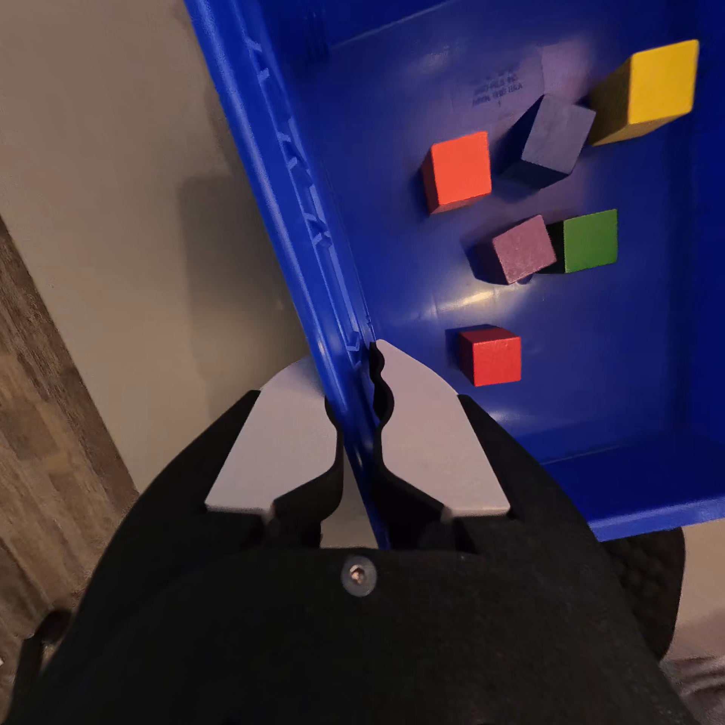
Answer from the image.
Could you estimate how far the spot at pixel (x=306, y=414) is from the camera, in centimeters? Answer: 8.7 centimeters
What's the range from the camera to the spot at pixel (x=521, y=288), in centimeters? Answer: 17.3 centimeters
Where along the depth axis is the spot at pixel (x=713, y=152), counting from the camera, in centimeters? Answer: 14.5 centimeters
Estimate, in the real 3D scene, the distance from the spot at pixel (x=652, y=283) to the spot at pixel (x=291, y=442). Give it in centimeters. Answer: 21.2 centimeters
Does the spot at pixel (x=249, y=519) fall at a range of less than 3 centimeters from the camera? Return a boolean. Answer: false
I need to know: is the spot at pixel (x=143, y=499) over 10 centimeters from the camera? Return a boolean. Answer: false
